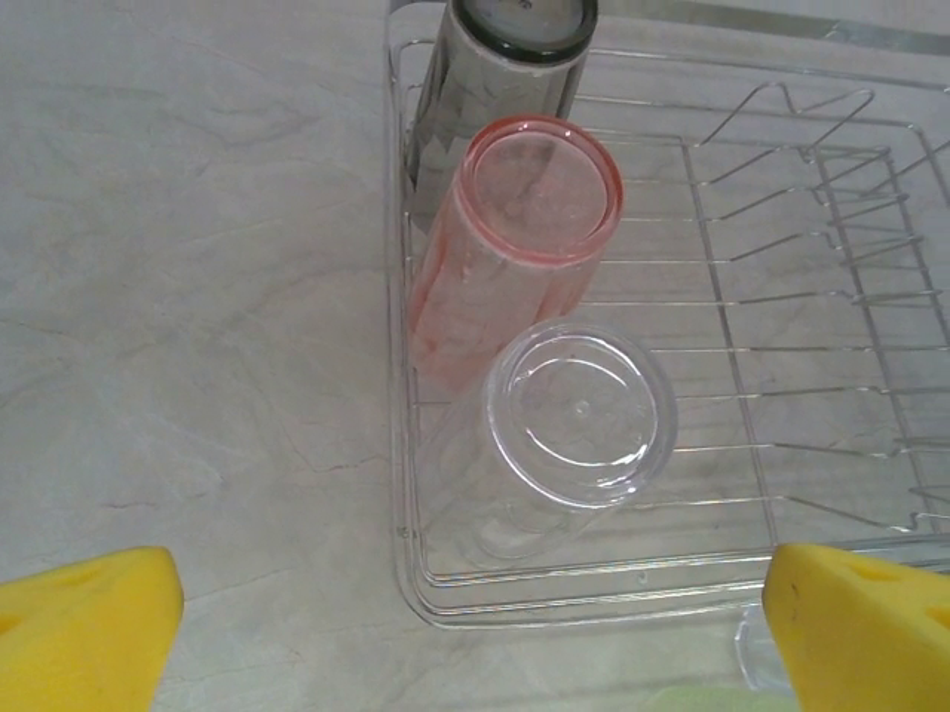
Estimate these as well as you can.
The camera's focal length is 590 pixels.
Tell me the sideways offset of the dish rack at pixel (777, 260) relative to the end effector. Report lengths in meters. 0.224 m to the right.
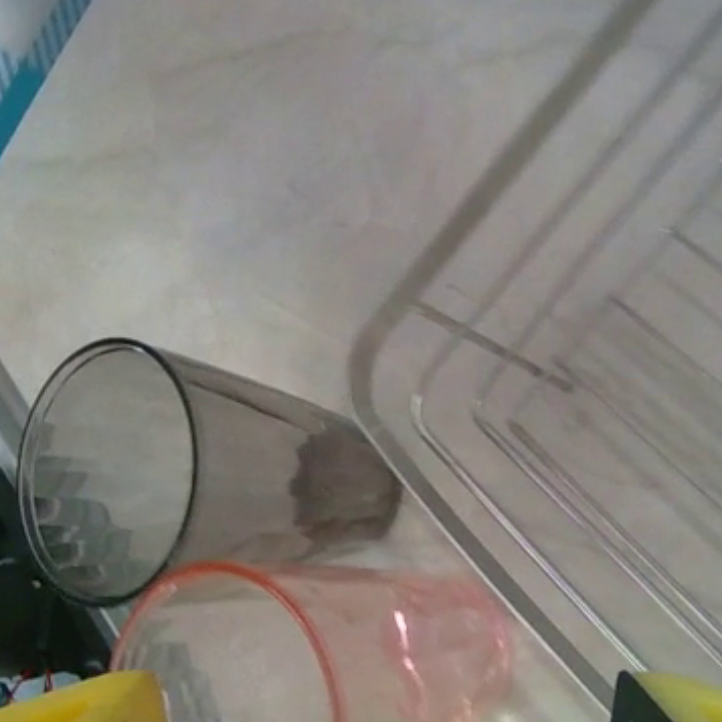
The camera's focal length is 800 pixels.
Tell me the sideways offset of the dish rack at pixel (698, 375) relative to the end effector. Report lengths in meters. 0.115 m to the right.
